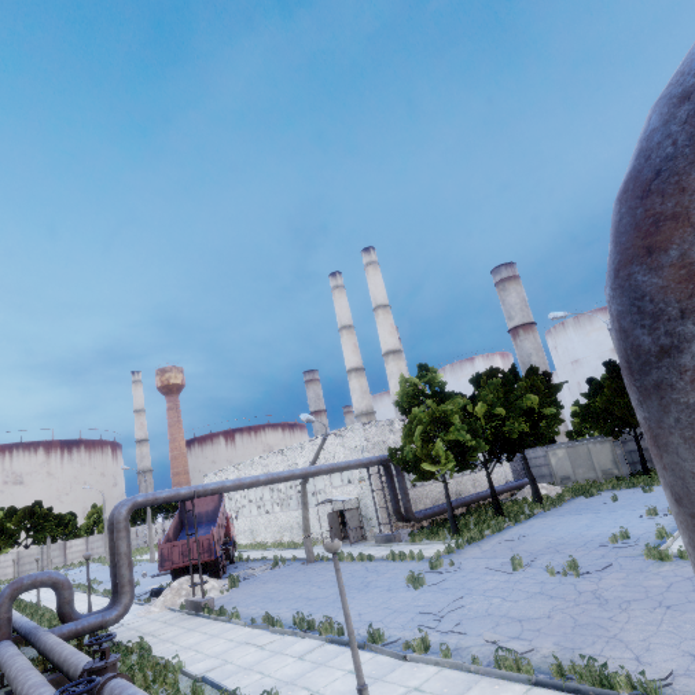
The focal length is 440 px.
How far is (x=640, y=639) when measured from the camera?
28.8 ft

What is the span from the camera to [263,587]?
21126mm

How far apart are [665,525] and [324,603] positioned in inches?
555

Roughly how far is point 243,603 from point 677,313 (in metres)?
21.4

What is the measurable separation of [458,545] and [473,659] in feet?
42.7

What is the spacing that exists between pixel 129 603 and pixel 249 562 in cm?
1556

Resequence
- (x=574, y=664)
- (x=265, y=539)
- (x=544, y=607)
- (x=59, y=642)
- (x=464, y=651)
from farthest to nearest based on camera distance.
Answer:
1. (x=265, y=539)
2. (x=59, y=642)
3. (x=544, y=607)
4. (x=464, y=651)
5. (x=574, y=664)

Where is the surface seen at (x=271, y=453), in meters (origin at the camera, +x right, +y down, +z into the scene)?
(-6.87, 9.70, 38.73)

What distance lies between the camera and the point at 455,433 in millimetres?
24730

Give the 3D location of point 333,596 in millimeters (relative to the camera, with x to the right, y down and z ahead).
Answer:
(-583, 9856, 16716)

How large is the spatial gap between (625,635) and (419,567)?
1066cm

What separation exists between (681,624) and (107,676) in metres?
12.0

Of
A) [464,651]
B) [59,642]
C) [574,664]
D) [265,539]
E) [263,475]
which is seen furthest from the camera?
[265,539]

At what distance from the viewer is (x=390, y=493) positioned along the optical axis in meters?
28.9

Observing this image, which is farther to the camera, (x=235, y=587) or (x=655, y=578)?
(x=235, y=587)

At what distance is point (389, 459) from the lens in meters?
28.3

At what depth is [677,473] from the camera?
1158 mm

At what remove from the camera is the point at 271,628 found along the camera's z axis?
13.8 m

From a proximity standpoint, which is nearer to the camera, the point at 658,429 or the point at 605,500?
the point at 658,429

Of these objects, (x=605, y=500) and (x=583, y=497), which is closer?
(x=605, y=500)

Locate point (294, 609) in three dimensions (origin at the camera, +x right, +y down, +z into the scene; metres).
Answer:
(-2.01, 9.94, 16.01)

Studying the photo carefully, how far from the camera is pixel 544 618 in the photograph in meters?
10.7

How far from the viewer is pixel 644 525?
60.7ft
